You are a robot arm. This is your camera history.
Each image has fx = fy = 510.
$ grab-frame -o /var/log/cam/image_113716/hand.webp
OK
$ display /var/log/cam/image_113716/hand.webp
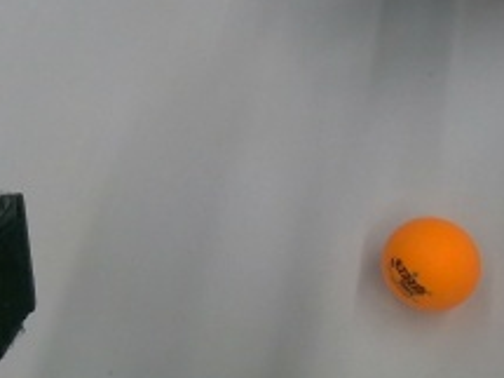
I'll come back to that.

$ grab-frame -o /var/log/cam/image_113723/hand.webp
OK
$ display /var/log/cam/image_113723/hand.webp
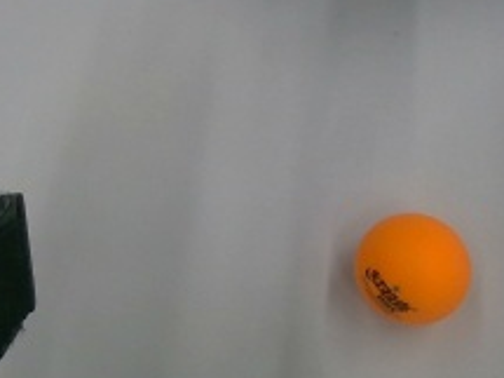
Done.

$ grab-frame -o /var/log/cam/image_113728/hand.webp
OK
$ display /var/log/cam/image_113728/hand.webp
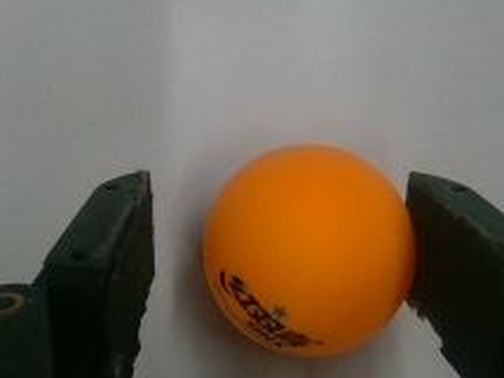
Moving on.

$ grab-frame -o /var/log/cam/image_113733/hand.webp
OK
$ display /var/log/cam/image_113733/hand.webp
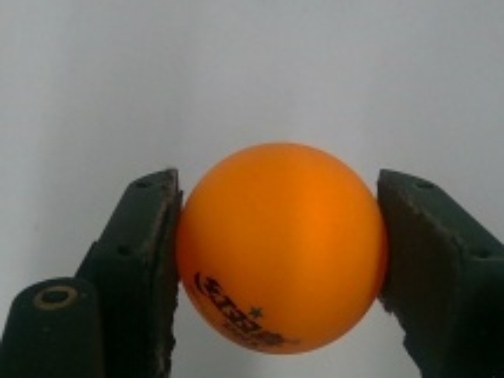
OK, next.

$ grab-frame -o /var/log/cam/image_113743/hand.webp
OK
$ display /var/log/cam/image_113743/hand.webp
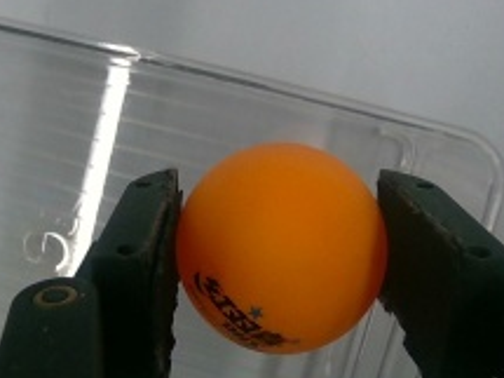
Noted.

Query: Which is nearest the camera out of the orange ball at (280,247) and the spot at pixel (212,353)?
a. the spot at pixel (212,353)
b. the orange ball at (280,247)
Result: b
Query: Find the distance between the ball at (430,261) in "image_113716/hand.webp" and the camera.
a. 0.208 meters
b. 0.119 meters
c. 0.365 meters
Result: a
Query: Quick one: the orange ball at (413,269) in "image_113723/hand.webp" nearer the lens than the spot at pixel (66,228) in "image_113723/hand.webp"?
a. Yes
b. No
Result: a
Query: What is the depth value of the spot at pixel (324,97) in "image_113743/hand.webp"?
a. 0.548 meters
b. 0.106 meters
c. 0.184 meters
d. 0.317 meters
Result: c
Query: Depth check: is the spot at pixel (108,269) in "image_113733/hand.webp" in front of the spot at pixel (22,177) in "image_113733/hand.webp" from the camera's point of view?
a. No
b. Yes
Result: b
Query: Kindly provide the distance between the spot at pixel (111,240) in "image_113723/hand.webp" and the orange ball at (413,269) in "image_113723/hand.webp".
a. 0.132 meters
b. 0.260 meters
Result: a
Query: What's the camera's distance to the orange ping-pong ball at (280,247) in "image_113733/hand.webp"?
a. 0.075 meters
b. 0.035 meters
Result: a
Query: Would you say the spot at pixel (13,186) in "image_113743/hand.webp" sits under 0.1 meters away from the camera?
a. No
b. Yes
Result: a
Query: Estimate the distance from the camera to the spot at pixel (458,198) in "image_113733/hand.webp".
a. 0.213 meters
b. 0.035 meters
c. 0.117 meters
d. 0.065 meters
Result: a
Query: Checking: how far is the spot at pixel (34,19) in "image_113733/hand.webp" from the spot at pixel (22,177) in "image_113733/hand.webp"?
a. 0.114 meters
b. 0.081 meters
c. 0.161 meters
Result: b
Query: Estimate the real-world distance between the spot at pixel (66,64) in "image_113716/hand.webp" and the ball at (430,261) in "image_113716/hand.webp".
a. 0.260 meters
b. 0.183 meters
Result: a
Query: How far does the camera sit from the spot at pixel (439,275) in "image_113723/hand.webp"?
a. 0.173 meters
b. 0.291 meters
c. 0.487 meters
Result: a
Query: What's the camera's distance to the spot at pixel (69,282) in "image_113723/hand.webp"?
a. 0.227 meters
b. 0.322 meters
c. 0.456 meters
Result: a
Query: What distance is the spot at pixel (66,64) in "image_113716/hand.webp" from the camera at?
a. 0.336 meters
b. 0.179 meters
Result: a
